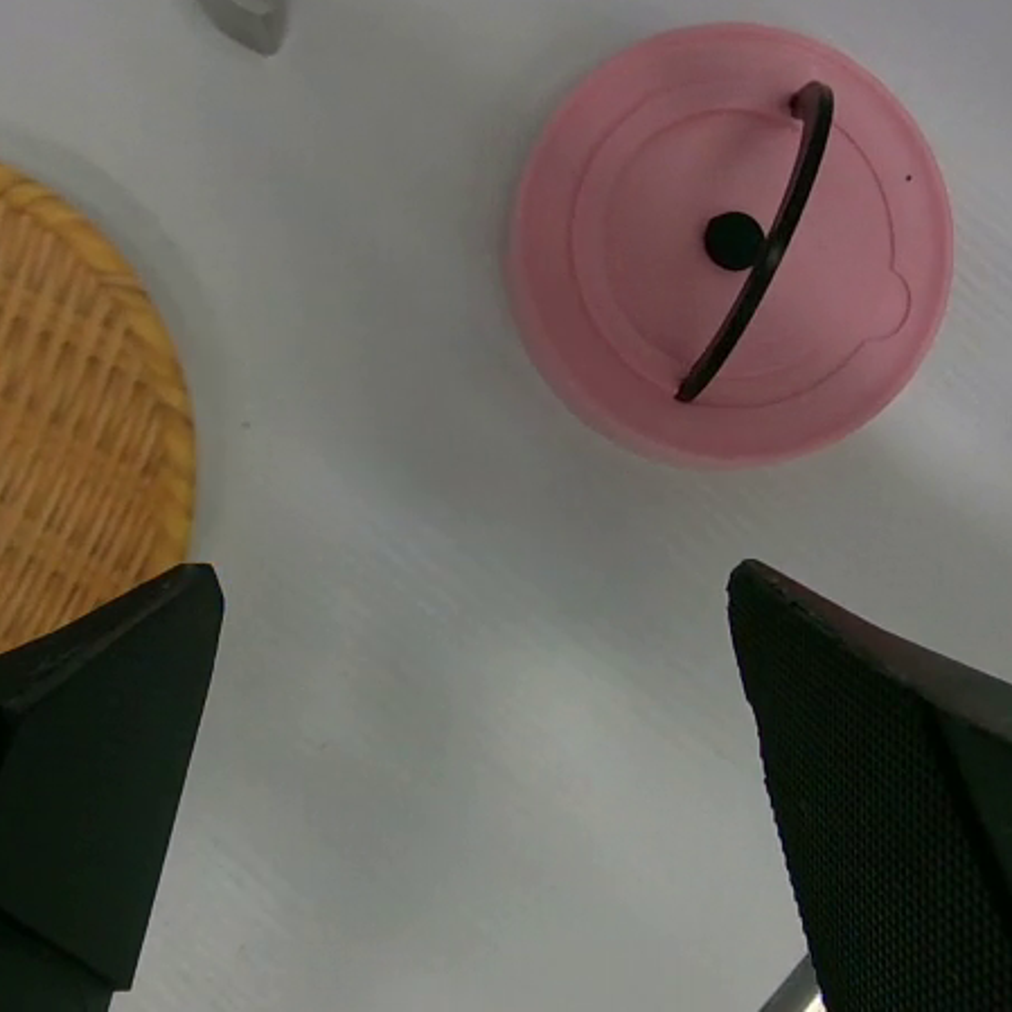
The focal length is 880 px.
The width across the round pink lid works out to 4.7 inches.
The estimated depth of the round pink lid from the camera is 9.4 inches.
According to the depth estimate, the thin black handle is 8.4 inches from the camera.
